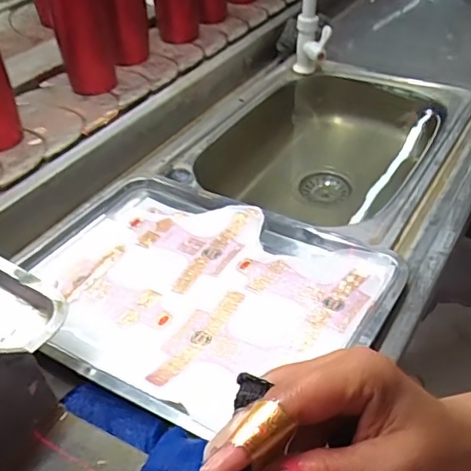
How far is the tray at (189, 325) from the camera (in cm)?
55.3
